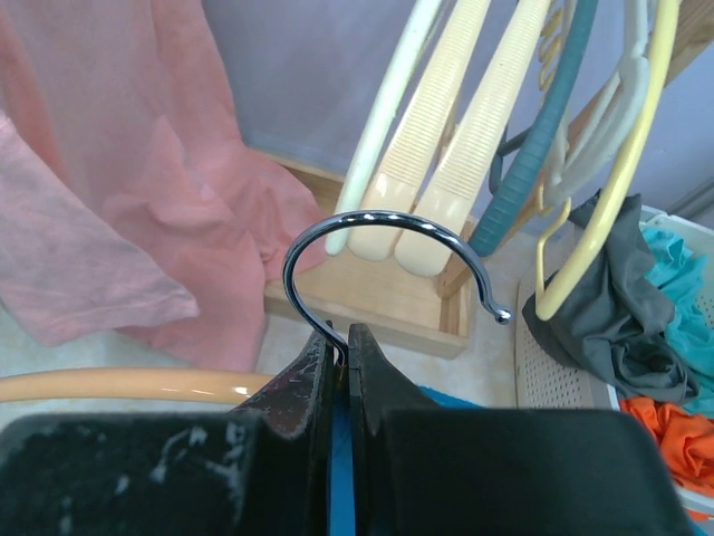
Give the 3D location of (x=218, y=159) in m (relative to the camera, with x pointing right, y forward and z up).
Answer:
(-0.199, 0.626, 0.161)

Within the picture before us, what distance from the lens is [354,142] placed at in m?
0.750

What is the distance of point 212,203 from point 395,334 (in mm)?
295

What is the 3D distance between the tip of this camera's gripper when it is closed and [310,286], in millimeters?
493

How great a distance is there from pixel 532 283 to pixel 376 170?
0.542 meters

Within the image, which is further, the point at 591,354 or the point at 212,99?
the point at 212,99

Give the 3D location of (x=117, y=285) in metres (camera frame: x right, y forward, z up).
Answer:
(-0.175, 0.318, -0.010)

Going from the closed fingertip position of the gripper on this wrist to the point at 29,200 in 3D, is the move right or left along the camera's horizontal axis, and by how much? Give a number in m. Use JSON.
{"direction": "left", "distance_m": 0.183}

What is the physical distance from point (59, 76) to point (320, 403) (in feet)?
1.115

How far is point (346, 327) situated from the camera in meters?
0.595

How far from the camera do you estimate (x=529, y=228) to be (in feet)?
2.662

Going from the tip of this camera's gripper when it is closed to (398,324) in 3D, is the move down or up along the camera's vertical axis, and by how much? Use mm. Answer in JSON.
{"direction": "down", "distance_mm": 51}

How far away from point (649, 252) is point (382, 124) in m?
0.490

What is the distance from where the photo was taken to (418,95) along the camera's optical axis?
20.5 cm

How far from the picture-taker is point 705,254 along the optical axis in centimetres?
61.5

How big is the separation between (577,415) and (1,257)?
1.192 feet

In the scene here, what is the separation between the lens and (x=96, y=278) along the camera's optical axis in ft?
1.027

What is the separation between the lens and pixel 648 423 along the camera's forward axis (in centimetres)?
47.6

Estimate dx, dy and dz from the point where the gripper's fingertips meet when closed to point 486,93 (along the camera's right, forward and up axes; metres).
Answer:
(0.064, 0.052, 0.102)

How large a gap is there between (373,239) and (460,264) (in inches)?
16.38

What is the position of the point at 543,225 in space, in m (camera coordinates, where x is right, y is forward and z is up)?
(0.353, 0.822, 0.088)

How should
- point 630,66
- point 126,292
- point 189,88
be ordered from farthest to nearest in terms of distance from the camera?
point 189,88 → point 126,292 → point 630,66

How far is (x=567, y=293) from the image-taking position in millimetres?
233

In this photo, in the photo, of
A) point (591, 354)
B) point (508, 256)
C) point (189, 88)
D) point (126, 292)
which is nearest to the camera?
point (126, 292)

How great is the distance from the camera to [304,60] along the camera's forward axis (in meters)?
0.642

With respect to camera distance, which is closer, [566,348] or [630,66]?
[630,66]

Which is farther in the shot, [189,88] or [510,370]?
[510,370]
